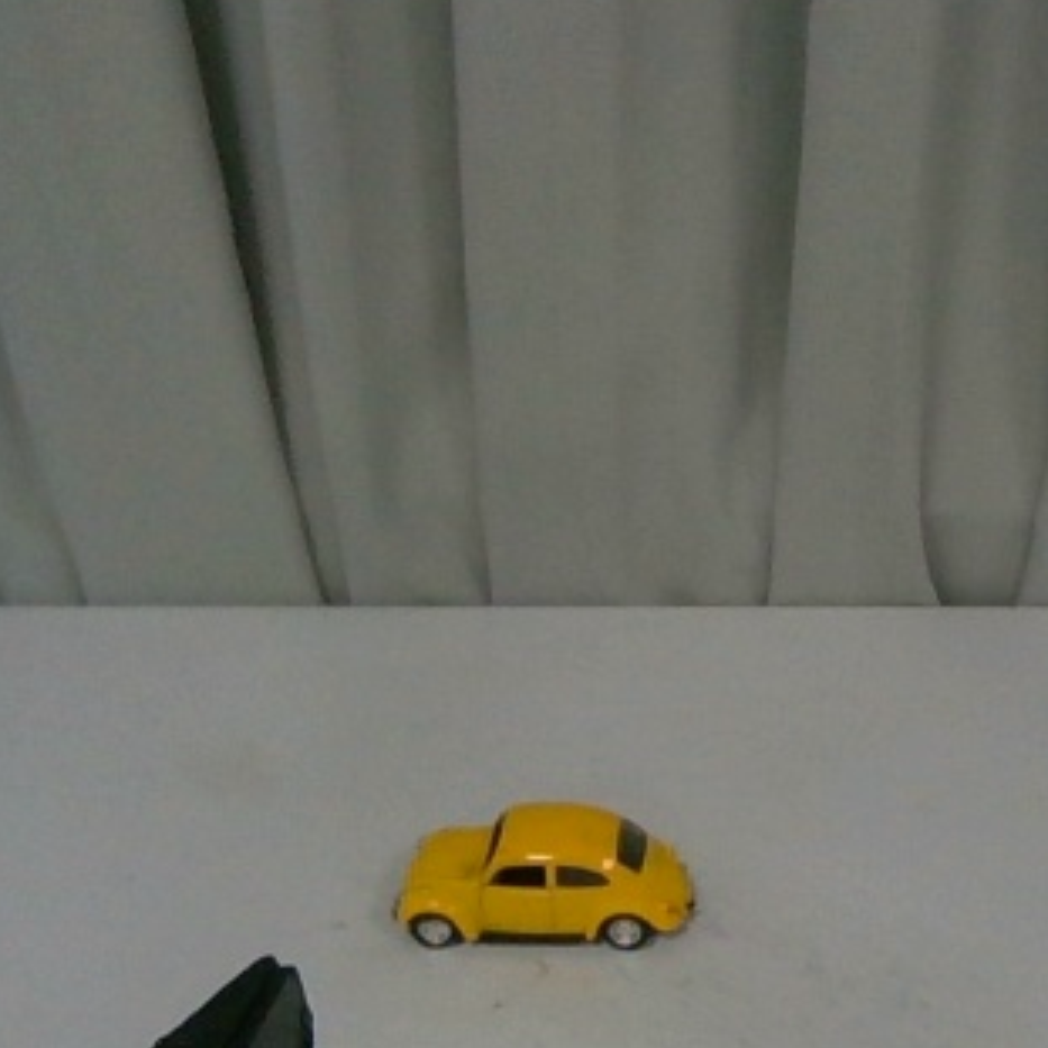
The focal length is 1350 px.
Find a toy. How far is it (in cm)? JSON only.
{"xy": [564, 871], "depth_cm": 45.8}
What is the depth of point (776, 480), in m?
0.626
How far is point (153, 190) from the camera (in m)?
0.553
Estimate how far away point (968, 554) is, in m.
0.662
